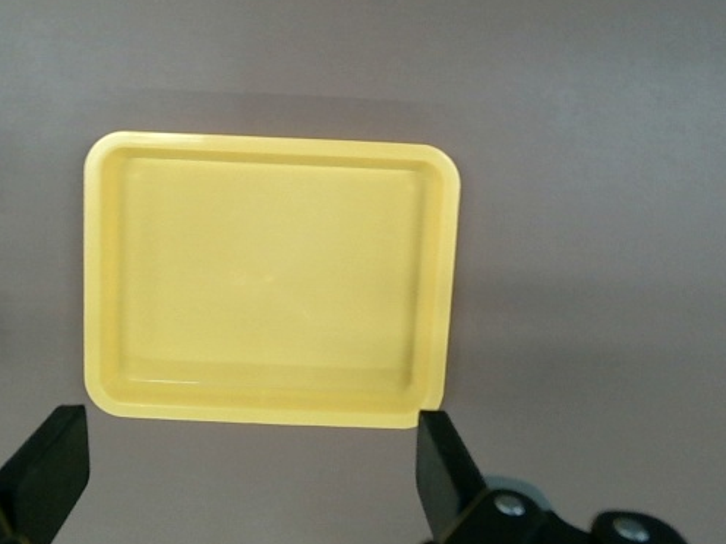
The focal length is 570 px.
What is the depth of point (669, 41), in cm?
51.4
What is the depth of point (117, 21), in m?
0.512
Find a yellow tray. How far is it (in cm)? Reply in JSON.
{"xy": [268, 277], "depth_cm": 53.7}
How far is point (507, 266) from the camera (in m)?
0.537
